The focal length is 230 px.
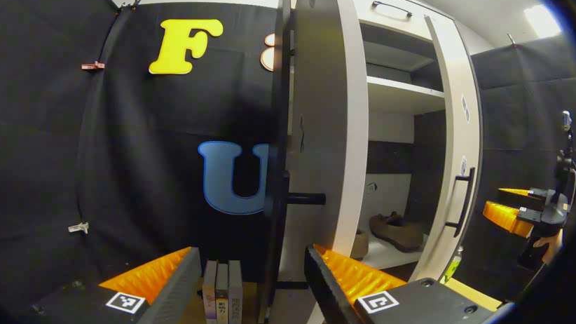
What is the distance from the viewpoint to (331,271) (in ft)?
0.370

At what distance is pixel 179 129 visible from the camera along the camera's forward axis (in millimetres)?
757

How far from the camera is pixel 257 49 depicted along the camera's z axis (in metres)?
0.843

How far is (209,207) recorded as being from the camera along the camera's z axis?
82.2 cm

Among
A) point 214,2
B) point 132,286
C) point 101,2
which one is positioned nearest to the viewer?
point 132,286

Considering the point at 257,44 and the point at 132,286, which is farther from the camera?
the point at 257,44

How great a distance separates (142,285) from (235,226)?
822 mm

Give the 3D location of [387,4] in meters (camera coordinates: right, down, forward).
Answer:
(0.279, -0.435, 0.390)

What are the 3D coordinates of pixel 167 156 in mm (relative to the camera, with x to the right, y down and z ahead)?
(-447, -17, 750)

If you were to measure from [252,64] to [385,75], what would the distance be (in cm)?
53.4

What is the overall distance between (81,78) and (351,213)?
96.7 centimetres

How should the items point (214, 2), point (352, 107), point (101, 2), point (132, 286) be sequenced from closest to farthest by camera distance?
point (132, 286)
point (352, 107)
point (101, 2)
point (214, 2)

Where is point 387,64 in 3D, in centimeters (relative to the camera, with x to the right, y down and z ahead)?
(36.3, -36.8, 65.8)

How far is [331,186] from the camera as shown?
0.525ft

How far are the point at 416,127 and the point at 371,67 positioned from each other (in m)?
0.287

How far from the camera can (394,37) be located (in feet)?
1.473

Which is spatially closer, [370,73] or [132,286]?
[132,286]

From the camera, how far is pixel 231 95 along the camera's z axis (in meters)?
0.817

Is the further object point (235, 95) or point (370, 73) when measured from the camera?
point (235, 95)

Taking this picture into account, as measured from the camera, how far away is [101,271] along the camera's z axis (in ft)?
1.986

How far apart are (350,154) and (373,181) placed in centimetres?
62.7

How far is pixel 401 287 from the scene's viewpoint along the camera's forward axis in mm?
79

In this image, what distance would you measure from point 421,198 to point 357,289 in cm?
70.8
